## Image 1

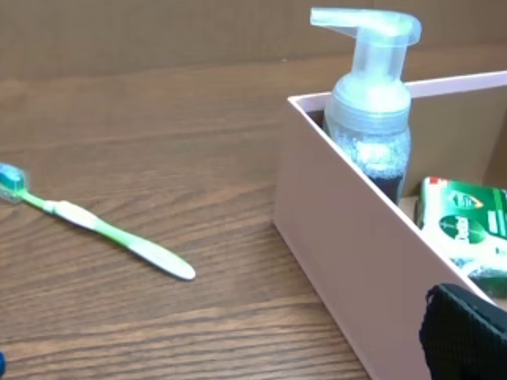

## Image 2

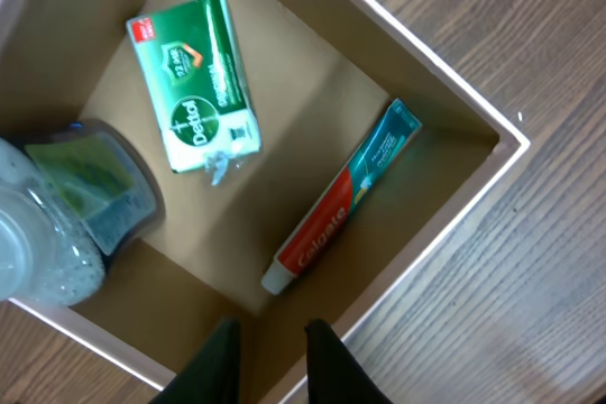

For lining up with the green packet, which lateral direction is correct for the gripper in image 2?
Left

